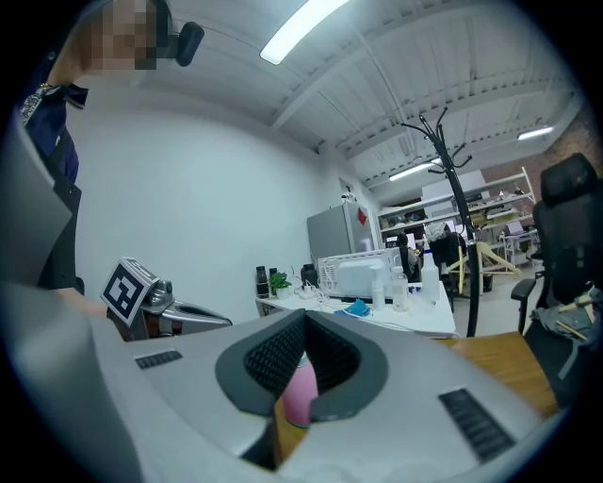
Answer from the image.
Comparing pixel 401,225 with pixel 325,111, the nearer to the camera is pixel 325,111.
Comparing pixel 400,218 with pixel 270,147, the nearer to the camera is pixel 270,147.
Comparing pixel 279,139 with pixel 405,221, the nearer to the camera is pixel 279,139.
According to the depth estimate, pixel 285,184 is 1.54 m from the camera.
